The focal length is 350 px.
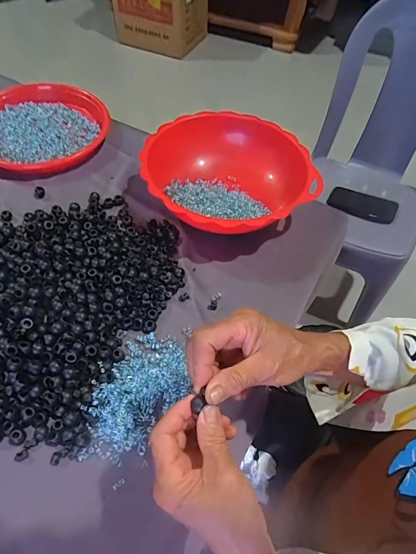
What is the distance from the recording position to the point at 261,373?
10.58 inches

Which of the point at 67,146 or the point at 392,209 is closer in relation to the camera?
the point at 67,146

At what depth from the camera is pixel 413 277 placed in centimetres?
123.1

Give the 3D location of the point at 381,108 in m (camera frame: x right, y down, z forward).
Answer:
(0.538, -0.511, 1.190)

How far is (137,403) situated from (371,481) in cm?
23.8

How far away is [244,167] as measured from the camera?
60.6 centimetres

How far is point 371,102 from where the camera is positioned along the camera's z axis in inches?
46.01

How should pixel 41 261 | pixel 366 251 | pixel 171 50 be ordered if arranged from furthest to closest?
pixel 171 50 > pixel 366 251 > pixel 41 261

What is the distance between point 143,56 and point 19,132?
179.1cm

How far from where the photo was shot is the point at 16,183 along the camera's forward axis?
601 mm

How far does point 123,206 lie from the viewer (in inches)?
22.45

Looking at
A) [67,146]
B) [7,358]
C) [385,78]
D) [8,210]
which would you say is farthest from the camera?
[385,78]

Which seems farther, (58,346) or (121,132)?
(121,132)

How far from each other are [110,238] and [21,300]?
15.1 centimetres

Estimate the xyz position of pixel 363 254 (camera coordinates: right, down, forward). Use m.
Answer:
(0.360, -0.046, 0.838)

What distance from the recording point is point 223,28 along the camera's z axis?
7.222ft

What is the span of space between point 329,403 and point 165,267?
0.276 metres

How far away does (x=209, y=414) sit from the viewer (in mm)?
256

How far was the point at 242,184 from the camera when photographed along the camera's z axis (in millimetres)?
613

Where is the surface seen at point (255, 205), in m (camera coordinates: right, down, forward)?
(0.073, -0.105, 0.564)

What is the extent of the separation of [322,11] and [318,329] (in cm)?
183.3

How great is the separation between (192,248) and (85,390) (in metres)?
0.254
